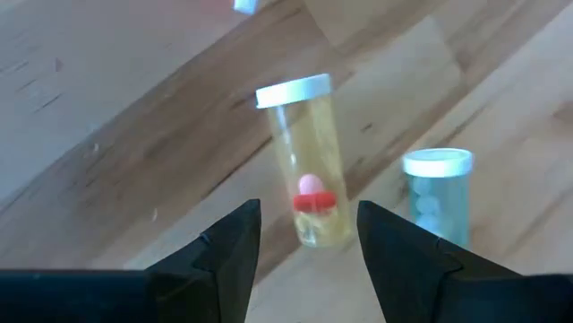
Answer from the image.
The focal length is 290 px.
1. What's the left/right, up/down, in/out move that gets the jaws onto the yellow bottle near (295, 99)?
That's 7 millimetres left, 41 millimetres up and 11 millimetres forward.
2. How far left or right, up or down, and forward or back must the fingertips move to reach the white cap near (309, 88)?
Head 2 millimetres left, 45 millimetres up and 13 millimetres forward.
